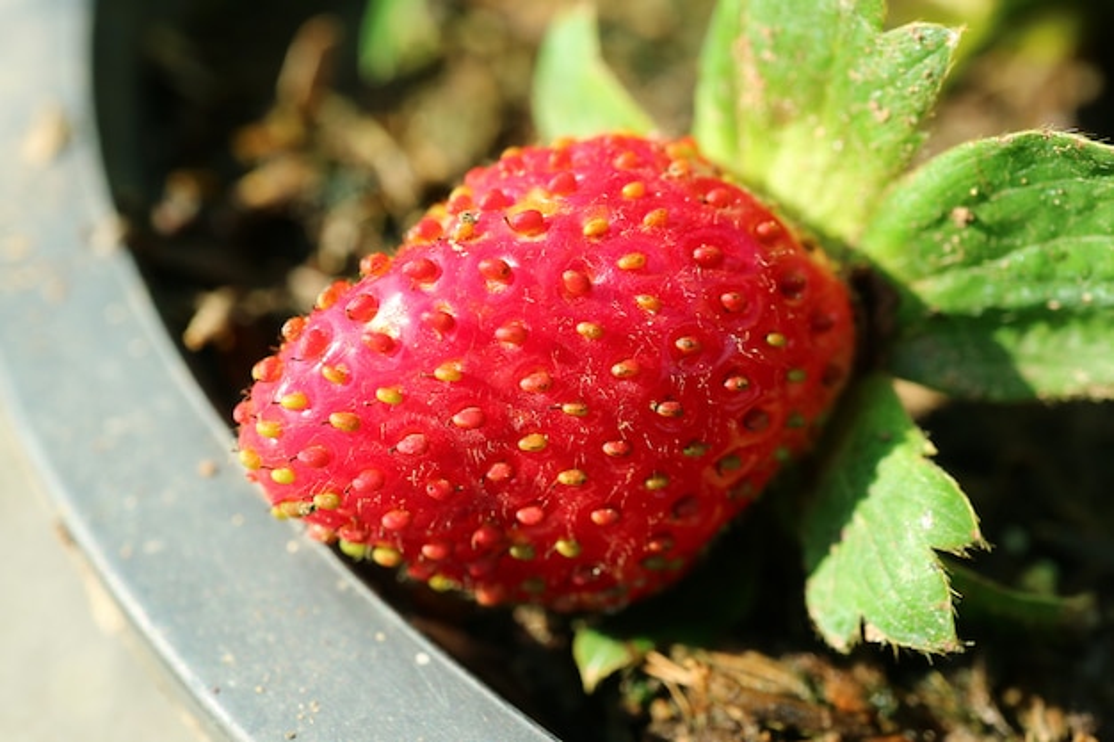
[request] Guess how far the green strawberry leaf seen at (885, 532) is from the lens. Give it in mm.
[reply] about 94 mm
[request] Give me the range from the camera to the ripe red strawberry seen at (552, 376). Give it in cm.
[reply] about 9.0 cm
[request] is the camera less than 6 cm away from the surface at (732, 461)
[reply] no
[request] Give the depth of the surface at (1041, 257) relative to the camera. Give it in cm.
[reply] about 9.6 cm
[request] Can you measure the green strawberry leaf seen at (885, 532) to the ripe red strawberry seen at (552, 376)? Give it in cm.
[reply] about 1.9 cm
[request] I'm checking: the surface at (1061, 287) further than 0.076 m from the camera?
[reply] yes
